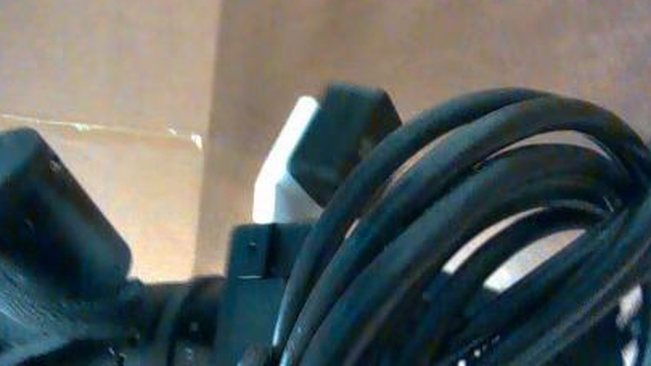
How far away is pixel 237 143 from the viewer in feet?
2.416

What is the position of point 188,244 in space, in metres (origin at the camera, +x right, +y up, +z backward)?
(-0.240, -0.109, -0.900)

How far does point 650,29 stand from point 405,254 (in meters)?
0.214

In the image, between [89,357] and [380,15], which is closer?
[89,357]

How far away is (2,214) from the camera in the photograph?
148 mm

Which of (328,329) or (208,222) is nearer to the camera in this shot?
(328,329)

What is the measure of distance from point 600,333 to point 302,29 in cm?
47.7

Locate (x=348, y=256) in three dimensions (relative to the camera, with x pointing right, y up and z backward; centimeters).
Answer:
(0.4, -1.2, -8.8)

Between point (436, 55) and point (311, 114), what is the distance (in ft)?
0.613

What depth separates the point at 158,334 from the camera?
0.177 meters

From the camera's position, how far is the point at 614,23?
0.827 ft

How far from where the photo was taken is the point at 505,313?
0.107 metres

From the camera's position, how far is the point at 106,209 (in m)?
0.835

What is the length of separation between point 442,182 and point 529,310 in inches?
1.43

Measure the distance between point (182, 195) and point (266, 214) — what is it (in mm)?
720

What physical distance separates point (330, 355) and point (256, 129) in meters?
0.601

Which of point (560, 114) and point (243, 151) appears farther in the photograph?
point (243, 151)

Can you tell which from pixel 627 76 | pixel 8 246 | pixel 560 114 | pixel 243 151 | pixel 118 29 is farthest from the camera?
pixel 118 29

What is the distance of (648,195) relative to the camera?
0.111 meters

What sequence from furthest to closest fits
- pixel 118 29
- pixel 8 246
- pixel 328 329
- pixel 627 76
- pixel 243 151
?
pixel 118 29, pixel 243 151, pixel 627 76, pixel 8 246, pixel 328 329

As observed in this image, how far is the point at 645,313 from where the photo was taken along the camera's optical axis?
0.133 m

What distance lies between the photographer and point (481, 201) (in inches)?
3.64

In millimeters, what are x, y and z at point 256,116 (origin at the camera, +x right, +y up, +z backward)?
(-90, 86, -669)
